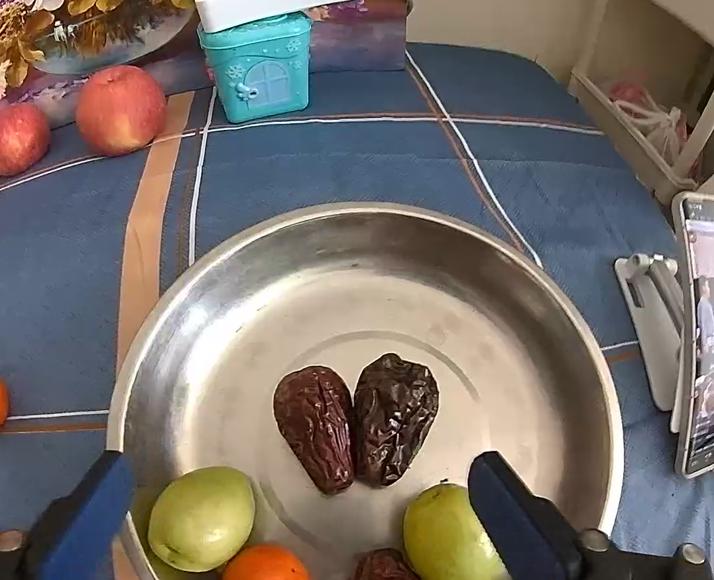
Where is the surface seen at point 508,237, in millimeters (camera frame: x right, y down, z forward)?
(98, -35, 247)

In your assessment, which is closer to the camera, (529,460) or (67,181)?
(529,460)

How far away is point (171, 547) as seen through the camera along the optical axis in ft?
0.363

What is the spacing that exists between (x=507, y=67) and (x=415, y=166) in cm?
25.5

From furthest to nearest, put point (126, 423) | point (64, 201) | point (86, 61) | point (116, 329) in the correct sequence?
point (86, 61)
point (64, 201)
point (116, 329)
point (126, 423)

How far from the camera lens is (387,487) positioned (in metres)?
0.166

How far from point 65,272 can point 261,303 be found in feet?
0.450

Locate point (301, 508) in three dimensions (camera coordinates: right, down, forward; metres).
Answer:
(-0.022, 0.095, 0.158)

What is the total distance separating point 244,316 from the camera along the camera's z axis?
0.199 metres

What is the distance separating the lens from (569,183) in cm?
28.8

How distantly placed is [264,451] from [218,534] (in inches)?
2.16

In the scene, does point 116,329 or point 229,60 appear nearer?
point 116,329

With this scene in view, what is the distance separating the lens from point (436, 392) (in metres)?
0.167

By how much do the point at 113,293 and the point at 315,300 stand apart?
0.386 feet

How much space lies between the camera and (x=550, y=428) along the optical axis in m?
0.177

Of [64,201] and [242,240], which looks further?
[64,201]

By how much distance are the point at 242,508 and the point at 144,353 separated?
0.264 ft

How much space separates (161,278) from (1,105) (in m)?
0.321

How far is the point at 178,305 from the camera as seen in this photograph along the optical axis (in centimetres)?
17.5

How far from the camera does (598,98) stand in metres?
0.395

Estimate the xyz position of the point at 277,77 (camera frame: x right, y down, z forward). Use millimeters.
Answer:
(-55, -165, 278)

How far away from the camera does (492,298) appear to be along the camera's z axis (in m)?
0.208

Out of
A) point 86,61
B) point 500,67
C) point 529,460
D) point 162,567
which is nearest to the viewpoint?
point 162,567
